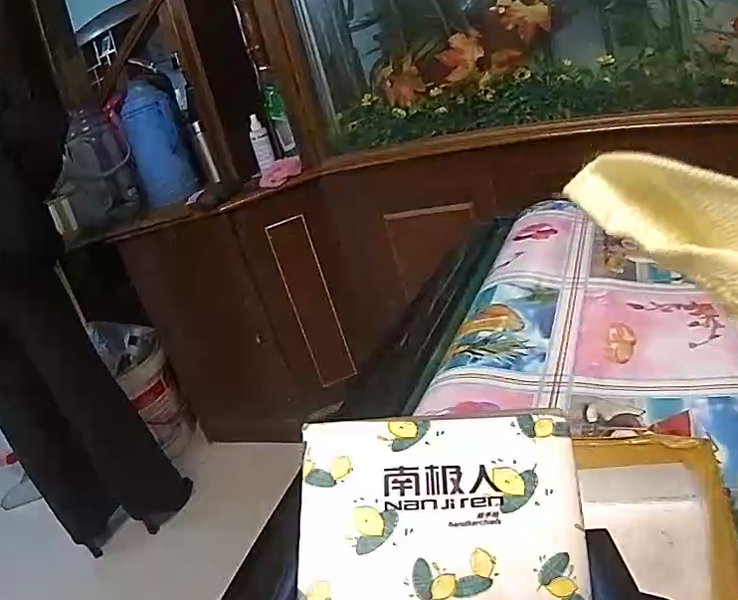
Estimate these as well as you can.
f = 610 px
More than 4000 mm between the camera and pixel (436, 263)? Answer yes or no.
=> no
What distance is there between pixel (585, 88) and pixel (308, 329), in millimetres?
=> approx 939 mm
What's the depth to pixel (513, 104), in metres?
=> Estimated at 1.338 m.
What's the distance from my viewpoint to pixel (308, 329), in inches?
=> The depth is 65.4 in.
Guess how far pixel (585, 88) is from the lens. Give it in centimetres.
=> Maybe 128.2 cm.
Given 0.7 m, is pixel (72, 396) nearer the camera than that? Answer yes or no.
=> no
